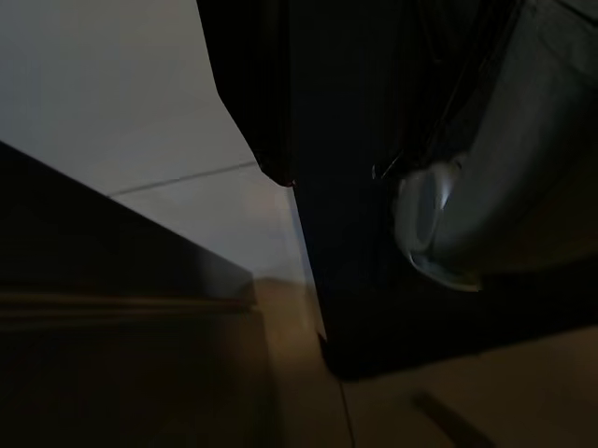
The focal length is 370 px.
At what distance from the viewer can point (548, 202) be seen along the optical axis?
0.486ft

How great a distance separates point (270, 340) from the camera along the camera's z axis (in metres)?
0.552

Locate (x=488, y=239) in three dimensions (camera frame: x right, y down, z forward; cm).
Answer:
(9.8, 0.5, 19.1)

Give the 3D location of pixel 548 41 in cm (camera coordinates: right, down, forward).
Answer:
(7.4, -5.6, 10.9)

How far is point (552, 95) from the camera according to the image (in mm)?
116

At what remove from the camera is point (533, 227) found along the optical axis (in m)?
0.166

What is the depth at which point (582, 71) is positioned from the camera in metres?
0.107

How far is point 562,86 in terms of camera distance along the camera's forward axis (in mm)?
113

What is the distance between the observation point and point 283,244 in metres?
0.596

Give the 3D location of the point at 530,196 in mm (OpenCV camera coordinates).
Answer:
(94, -13, 149)

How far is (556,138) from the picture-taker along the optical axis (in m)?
0.124

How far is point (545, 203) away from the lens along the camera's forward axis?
0.149m
